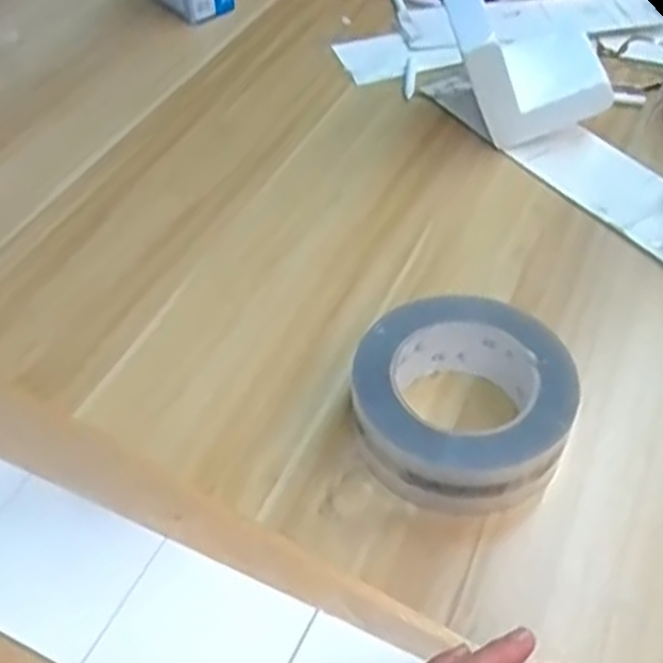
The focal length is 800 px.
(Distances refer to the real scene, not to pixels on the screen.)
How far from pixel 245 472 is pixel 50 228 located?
0.851 ft

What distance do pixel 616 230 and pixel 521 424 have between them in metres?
0.23

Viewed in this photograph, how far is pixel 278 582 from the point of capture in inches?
16.10

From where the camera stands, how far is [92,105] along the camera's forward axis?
0.69 m

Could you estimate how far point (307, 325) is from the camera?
53.2cm

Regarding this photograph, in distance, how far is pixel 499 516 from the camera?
1.421 ft

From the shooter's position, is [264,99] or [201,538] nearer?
[201,538]

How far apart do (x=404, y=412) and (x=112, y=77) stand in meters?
0.47

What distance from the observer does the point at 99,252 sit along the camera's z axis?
1.851 ft

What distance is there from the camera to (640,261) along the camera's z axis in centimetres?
56.1

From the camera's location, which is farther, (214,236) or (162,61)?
(162,61)

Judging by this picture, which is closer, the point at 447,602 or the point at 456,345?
the point at 447,602

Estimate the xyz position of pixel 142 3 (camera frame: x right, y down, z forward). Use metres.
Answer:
(-0.194, -0.336, 0.824)

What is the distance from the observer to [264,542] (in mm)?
425

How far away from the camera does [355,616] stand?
1.286 ft

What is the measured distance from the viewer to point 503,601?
15.82 inches

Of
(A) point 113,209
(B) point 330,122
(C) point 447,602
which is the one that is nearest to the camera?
(C) point 447,602

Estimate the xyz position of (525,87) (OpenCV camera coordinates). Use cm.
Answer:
(15.1, -18.9, 62.2)

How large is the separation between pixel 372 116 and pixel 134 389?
13.02 inches

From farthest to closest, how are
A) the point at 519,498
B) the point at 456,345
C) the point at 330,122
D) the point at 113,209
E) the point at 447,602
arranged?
the point at 330,122 > the point at 113,209 > the point at 456,345 > the point at 519,498 > the point at 447,602

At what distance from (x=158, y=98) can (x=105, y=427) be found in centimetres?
35.5

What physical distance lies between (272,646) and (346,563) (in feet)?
0.19

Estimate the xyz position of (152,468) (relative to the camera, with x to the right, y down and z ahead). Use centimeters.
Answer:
(-10.1, 7.7, 45.5)
